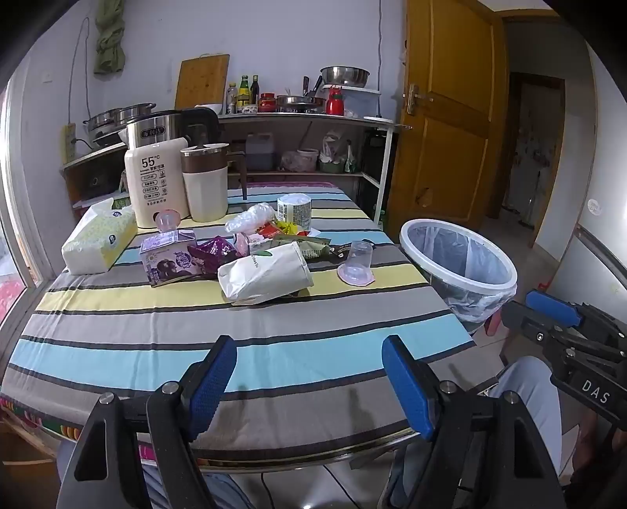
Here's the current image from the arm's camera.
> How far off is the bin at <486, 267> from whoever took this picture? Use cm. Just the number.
41.4
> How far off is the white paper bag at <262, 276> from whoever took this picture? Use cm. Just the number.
22.2
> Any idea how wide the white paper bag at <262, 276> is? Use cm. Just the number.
4.7
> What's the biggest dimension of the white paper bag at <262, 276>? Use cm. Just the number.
8.6
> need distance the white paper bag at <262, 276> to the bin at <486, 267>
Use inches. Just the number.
18.2
